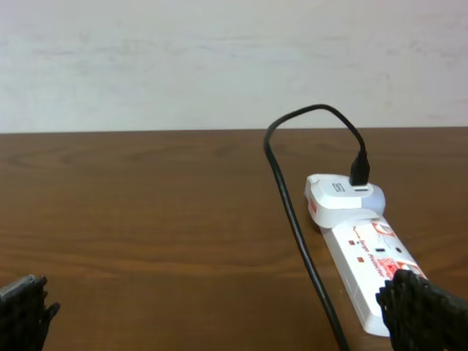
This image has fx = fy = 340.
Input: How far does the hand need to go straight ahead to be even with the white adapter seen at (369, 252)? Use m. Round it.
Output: 0.18
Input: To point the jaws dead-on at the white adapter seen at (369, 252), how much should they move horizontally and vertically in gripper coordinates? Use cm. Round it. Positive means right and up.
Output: (+14, -11)
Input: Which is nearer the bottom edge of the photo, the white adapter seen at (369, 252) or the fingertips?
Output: the fingertips
